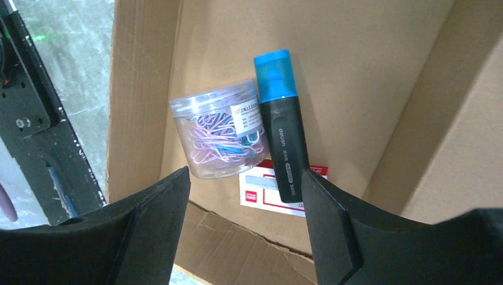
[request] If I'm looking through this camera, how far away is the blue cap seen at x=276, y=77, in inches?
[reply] Approximately 7 inches.
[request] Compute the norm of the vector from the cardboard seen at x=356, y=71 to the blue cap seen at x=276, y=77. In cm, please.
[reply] Approximately 5 centimeters.
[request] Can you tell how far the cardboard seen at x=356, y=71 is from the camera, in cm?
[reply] Approximately 17 centimeters.
